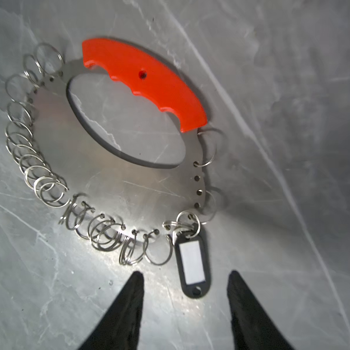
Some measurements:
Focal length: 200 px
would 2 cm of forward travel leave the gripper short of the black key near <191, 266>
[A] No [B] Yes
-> B
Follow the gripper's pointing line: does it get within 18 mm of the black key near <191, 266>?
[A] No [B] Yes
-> A
